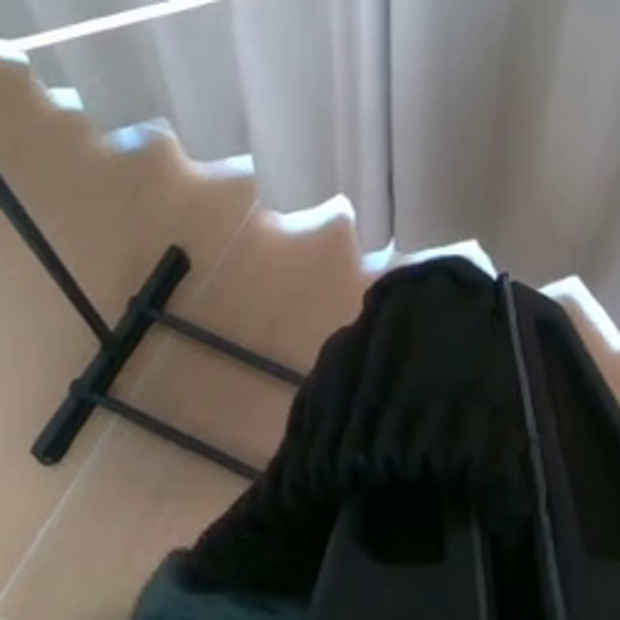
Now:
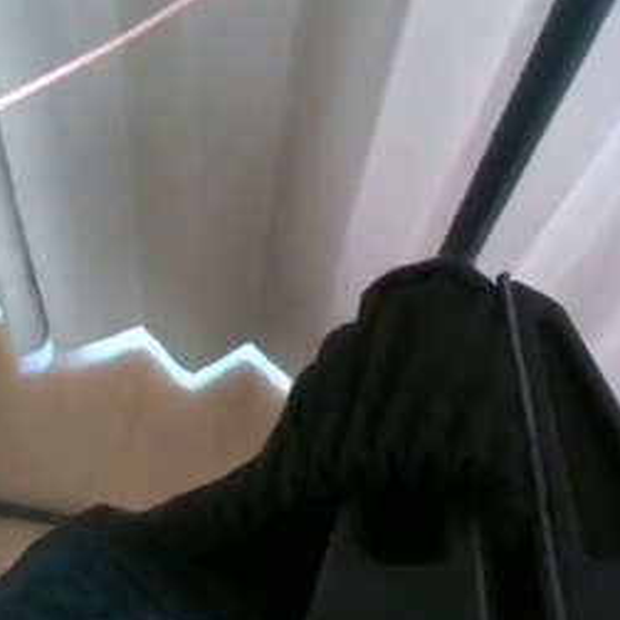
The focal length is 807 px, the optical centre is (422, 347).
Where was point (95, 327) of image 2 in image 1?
[434, 236]
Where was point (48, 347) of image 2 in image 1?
[389, 248]
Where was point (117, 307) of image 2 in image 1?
[458, 221]
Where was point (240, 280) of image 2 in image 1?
[582, 213]
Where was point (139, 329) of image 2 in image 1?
[472, 242]
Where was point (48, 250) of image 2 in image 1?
[406, 158]
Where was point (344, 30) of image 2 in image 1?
out of view
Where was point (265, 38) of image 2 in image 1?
out of view
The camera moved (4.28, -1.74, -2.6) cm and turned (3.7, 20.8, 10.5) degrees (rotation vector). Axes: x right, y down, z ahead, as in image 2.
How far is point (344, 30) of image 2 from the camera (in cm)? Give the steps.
Same point in image 1: out of view, so can't triangulate
Depth by eye ≈ 78.3 cm
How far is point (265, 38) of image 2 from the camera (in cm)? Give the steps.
Same point in image 1: out of view, so can't triangulate
Depth by eye ≈ 80.5 cm
